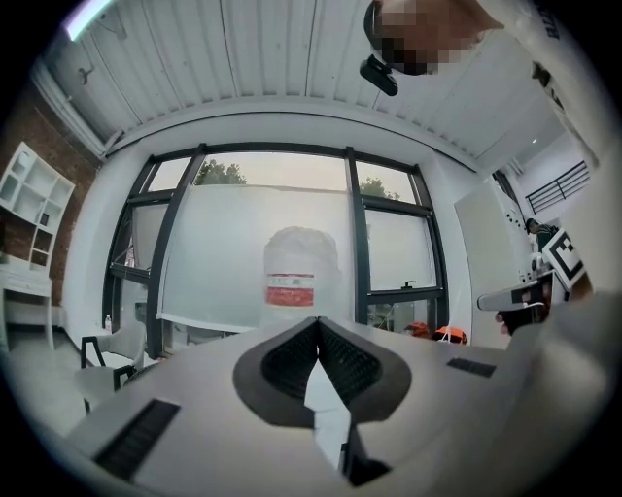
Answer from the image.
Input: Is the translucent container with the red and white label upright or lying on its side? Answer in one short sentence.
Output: It is upright.
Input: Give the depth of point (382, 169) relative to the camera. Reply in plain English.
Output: 60.7 in.
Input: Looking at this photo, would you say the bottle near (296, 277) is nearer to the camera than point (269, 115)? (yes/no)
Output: yes
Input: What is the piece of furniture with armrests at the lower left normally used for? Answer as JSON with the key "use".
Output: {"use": "sitting"}
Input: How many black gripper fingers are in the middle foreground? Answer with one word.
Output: Two
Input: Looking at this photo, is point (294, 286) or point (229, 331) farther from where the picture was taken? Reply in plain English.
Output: Point (229, 331) sits farther back.
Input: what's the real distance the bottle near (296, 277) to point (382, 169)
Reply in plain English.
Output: Around 68.2 in.
